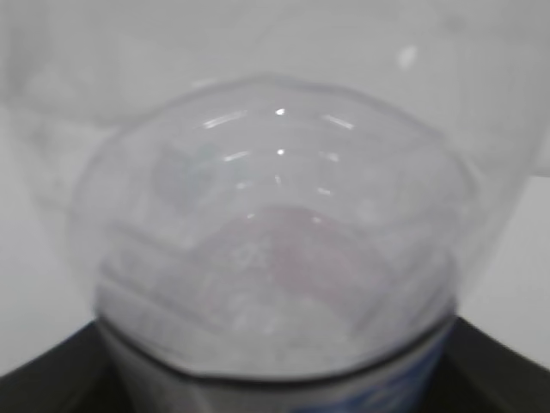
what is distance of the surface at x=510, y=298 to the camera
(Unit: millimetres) 267 millimetres.
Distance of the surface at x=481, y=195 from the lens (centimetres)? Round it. 33 centimetres.
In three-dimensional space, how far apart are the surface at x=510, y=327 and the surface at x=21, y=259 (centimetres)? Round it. 31 centimetres.
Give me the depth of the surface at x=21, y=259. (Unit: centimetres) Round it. 28 centimetres.
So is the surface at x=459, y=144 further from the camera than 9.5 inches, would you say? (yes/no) Yes.
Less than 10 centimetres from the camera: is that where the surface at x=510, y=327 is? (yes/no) No.
